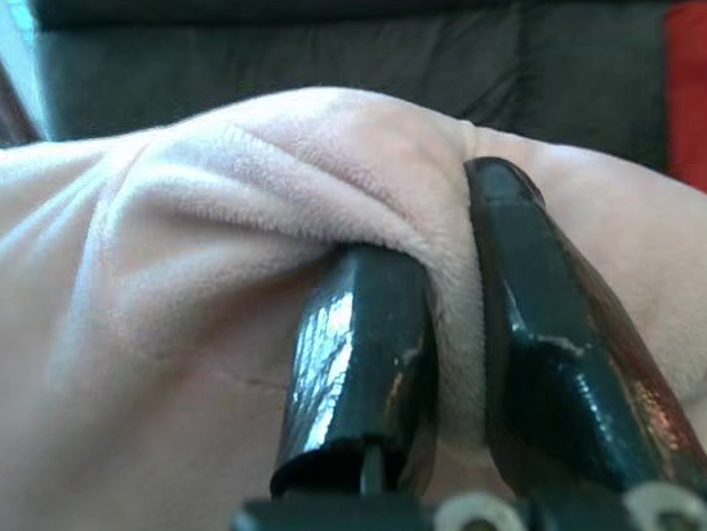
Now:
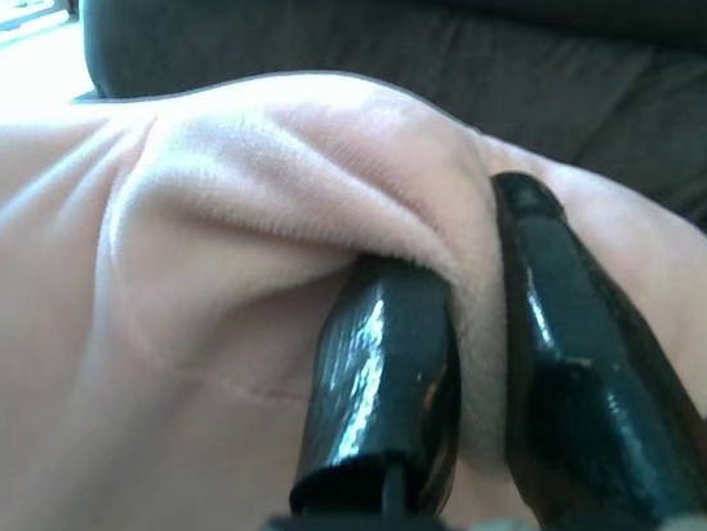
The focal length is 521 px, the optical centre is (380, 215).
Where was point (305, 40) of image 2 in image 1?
[211, 68]
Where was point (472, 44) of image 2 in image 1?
[325, 41]
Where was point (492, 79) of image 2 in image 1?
[344, 60]
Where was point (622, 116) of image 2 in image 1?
[435, 61]
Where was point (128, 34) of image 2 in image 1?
[81, 99]
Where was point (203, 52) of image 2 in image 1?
[139, 96]
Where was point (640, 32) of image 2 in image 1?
[428, 5]
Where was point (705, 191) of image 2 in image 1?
[505, 96]
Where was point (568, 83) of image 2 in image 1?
[394, 49]
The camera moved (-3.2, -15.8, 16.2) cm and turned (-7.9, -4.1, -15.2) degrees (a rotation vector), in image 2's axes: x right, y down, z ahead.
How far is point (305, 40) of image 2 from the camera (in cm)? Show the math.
Match in image 1: (211, 68)
Lens distortion: small
Without the rotation = (211, 68) rotated by (7.9, 4.1, 15.2) degrees = (298, -46)
Shift in y = -46 − 40 = -86 px
Pixels from centre = -46 − 215 = -261 px
Depth = (focal length × move down − pixels from centre × move ahead) / shift = (521 × (-15.8) − (-261) × 16.2) / (-86) = (-8231.8 − (-4228.2)) / (-86) = -4003.6 / (-86) = 46.6 cm
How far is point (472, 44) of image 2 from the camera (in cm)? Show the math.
Match in image 1: (325, 41)
Lens distortion: small
Without the rotation = (325, 41) rotated by (7.9, 4.1, 15.2) degrees = (420, -46)
Shift in y = -46 − 44 = -90 px
Pixels from centre = -46 − 215 = -261 px
Depth = (focal length × move down − pixels from centre × move ahead) / shift = (521 × (-15.8) − (-261) × 16.2) / (-90) = (-8231.8 − (-4228.2)) / (-90) = -4003.6 / (-90) = 44.5 cm
